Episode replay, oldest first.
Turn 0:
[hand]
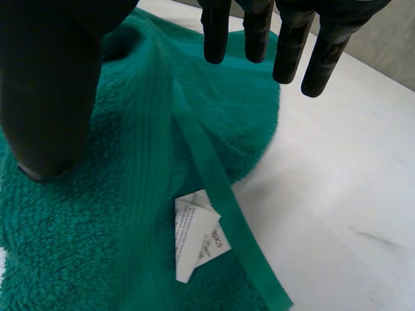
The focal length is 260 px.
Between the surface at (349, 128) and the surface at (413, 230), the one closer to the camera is the surface at (413, 230).
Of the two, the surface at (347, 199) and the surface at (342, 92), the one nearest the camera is the surface at (347, 199).
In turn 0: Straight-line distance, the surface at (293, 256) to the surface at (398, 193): 7.0 inches.
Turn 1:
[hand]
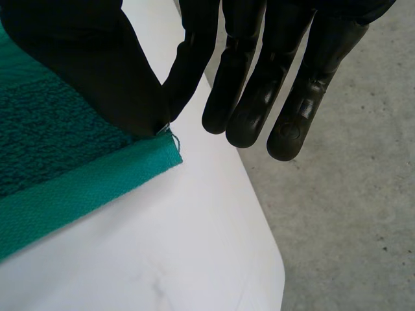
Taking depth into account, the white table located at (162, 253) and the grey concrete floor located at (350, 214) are 17.1 inches apart.
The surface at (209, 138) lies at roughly 18.4 inches from the camera.
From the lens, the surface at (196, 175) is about 14.8 inches away.
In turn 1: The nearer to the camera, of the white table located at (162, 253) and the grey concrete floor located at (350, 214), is the white table.
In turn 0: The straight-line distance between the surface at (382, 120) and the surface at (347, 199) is 9.3 inches.
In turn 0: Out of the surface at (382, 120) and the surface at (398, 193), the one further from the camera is the surface at (382, 120).
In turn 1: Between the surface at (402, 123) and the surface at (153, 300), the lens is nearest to the surface at (153, 300).
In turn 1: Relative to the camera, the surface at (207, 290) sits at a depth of 11.8 inches.
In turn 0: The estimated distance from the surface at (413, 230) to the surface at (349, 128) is 6.3 inches.
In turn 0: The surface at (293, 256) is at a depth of 7.8 inches.
